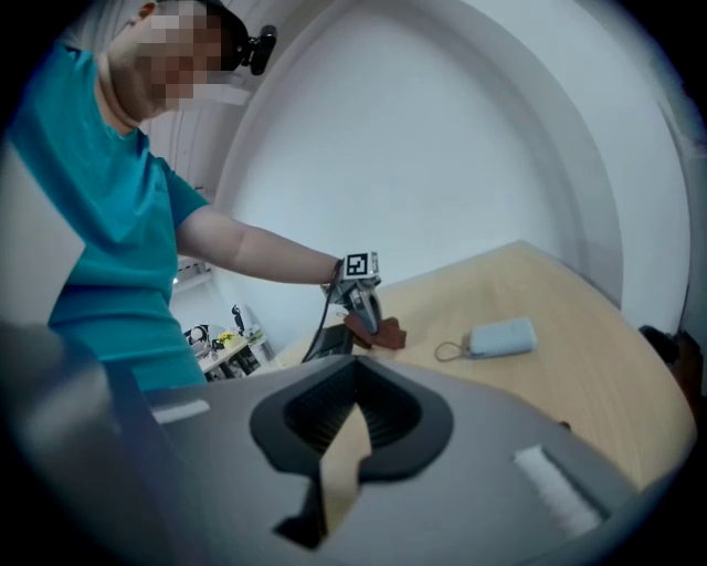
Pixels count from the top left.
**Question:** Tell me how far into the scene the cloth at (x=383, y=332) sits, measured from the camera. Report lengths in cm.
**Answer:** 36.0 centimeters.

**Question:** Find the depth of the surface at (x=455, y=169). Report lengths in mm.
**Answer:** 568 millimeters.

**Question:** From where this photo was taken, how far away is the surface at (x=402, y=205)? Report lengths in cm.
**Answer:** 75.1 centimeters.

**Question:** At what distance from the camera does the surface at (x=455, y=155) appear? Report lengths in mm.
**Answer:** 543 millimeters.

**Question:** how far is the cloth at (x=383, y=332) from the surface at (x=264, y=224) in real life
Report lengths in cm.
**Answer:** 152.8 centimeters.

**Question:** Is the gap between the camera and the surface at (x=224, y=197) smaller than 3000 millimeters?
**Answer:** Yep.

